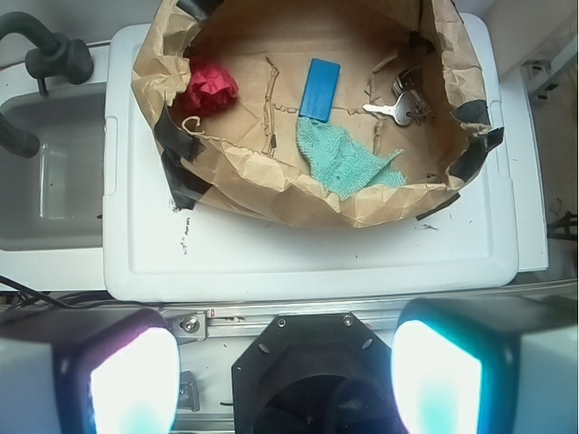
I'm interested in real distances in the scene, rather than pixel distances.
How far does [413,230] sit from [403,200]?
12.5 cm

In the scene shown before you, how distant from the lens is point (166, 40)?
20.5 cm

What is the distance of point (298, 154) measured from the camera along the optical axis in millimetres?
296

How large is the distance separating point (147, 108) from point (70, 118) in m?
0.217

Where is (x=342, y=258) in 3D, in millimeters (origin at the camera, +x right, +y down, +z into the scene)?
(67, 37, 298)

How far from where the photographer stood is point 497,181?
30.4 cm

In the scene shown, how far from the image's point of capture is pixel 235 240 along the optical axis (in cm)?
30.1

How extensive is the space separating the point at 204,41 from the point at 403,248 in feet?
0.970

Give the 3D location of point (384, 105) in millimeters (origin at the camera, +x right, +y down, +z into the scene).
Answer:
(111, -118, 299)

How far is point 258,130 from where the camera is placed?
0.300 metres

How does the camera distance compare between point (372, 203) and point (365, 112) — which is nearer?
point (372, 203)

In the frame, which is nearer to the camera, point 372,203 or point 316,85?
point 372,203

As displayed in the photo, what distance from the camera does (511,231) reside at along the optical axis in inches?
11.75

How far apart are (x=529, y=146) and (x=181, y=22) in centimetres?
36.8

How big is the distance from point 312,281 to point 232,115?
0.613 feet

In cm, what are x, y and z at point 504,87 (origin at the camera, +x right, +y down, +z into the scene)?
(25.6, -15.0, 30.8)

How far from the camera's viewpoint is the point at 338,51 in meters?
0.306

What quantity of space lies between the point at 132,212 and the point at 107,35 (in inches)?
8.45

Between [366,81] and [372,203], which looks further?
[366,81]

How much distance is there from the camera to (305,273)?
0.297 metres

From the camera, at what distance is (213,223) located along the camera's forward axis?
0.303 meters
